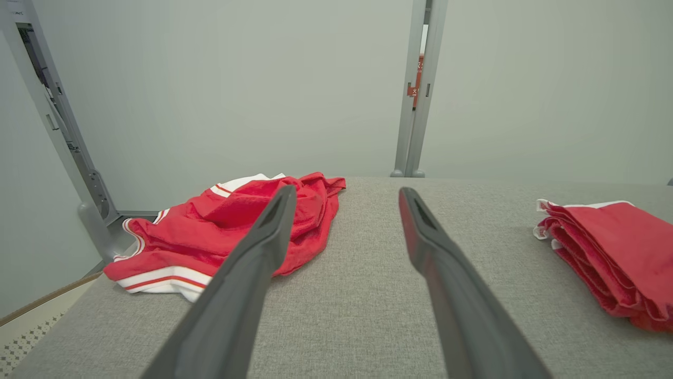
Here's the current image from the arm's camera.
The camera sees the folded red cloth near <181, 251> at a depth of 28.7 centimetres.
